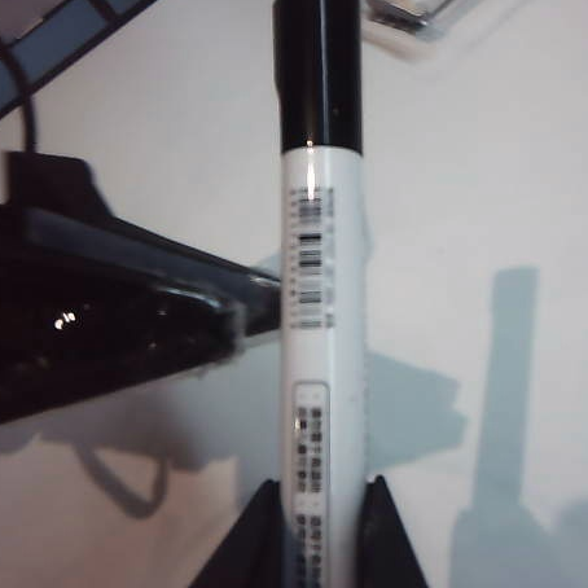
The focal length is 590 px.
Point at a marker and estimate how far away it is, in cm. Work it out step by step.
Location: (317, 5)
Opposite edges: (283, 282), (363, 281)
Apparent span = √((363 - 283)² + (282 - 281)²) = 80 px
Real span ≈ 1.3 cm
Distance from the camera = focal length · real span / apparent span = 590 · 1.3 / 80 = 9.6 cm
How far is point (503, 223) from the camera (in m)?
0.25
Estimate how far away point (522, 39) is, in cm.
32.9
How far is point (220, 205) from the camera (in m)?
0.36
